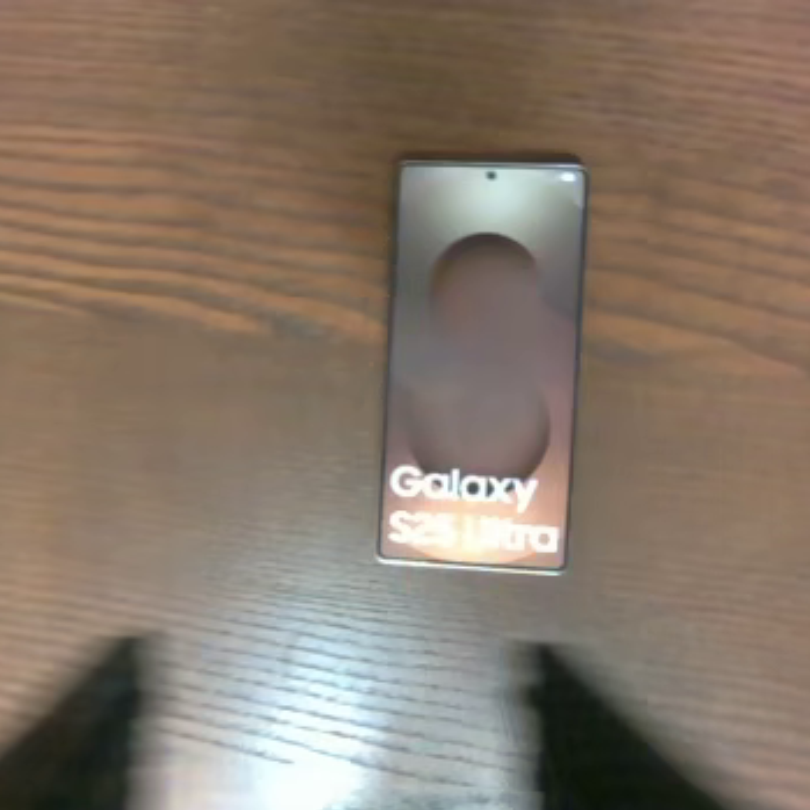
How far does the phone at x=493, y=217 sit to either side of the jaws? Roughly 56 mm right for the phone at x=493, y=217.
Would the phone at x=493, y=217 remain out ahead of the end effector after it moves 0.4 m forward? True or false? False.
